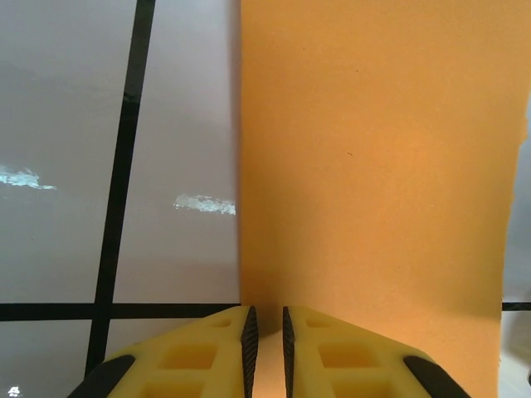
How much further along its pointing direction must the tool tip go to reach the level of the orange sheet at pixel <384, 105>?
Approximately 3.6 cm.
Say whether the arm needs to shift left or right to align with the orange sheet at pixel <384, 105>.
For the orange sheet at pixel <384, 105>, it's right.
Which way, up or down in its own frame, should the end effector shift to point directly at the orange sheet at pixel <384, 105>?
The gripper should go up.
